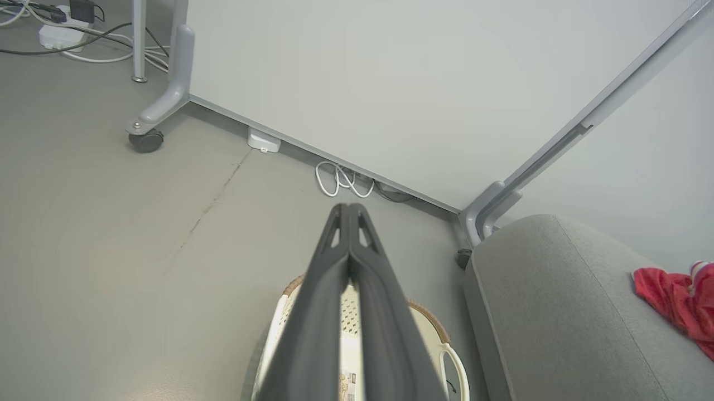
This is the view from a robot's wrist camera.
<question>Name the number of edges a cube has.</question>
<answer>12 edges</answer>
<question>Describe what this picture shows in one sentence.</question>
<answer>A dark gripper points over a pale basket on a grey floor, with a white panel on wheels ahead, cables near the wall, and a grey upholstered seat with red cloth on the right.</answer>
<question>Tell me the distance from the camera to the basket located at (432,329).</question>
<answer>around 46.3 centimetres</answer>
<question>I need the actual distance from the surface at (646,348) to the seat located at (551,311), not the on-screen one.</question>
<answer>around 13.0 centimetres</answer>
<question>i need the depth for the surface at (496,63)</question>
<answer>around 63.2 centimetres</answer>
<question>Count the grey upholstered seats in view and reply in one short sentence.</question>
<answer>There is one grey upholstered seat in view.</answer>
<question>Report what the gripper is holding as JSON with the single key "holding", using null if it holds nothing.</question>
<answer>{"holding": null}</answer>
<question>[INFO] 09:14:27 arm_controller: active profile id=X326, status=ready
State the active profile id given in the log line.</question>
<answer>X326</answer>
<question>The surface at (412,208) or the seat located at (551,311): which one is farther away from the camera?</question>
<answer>the surface at (412,208)</answer>
